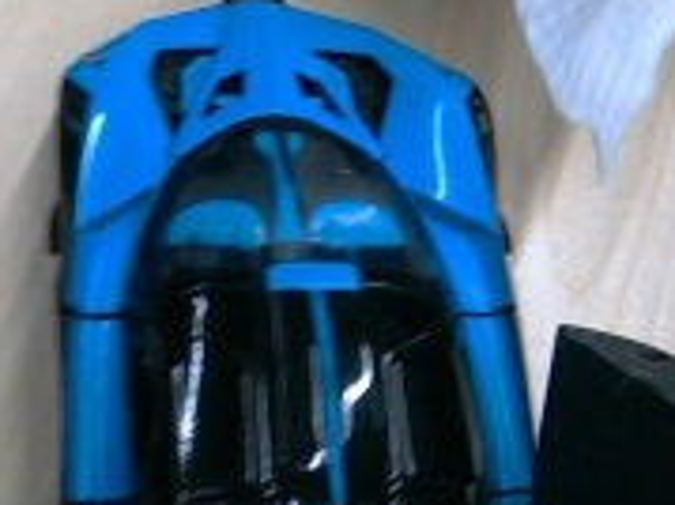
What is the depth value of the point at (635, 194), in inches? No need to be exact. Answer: 6 in
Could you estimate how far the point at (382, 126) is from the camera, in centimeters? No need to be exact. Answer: 11 cm
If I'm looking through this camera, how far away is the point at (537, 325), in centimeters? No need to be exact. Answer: 15 cm
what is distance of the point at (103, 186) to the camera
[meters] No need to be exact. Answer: 0.10 m
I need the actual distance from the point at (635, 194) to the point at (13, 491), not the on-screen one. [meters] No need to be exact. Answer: 0.12 m
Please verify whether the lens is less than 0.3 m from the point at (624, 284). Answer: yes
